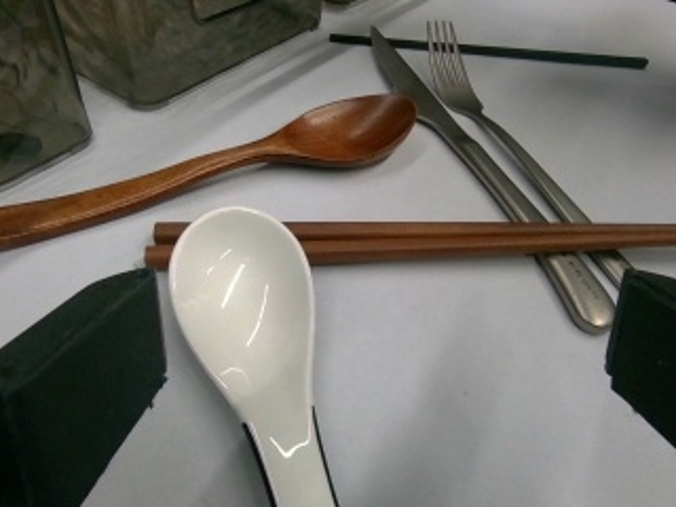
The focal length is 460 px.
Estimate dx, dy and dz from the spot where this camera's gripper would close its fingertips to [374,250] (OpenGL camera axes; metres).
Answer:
(0.002, 0.009, -0.053)

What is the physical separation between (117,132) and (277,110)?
75mm

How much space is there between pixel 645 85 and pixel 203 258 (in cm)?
33.3

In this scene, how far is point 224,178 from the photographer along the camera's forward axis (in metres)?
0.19

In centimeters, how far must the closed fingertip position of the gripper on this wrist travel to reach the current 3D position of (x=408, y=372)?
4.6

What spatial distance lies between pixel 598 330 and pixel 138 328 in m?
0.15

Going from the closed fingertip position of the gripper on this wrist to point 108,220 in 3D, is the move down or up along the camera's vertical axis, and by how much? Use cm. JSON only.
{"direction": "up", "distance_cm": 2.0}

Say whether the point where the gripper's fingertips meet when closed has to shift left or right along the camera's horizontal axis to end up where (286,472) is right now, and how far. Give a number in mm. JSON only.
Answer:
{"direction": "left", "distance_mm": 23}

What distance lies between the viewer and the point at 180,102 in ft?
0.73

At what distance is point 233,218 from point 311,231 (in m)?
0.03

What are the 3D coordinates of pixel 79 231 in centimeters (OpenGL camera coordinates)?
(-9.3, 0.8, -16.5)

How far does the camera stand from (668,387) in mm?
69

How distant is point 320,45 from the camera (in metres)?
0.28

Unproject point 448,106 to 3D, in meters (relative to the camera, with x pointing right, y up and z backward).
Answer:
(0.062, 0.082, -0.256)

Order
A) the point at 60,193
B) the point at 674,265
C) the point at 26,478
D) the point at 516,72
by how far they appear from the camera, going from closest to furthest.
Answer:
the point at 26,478, the point at 60,193, the point at 674,265, the point at 516,72

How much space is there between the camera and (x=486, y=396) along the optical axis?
144 mm

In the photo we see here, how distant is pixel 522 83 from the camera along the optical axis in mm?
293

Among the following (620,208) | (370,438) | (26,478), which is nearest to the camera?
(26,478)

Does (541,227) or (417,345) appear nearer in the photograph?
(417,345)

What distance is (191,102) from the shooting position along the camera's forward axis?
226 mm

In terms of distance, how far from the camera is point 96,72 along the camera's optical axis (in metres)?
0.21

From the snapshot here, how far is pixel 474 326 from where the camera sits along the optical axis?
0.16 meters

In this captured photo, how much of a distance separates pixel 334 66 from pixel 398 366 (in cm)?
19.2

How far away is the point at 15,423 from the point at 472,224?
15.9 centimetres

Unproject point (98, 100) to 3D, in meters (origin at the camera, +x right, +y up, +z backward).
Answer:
(-0.113, 0.072, -0.216)

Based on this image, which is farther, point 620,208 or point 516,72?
point 516,72

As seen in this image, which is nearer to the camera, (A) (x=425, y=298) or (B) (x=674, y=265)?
(A) (x=425, y=298)
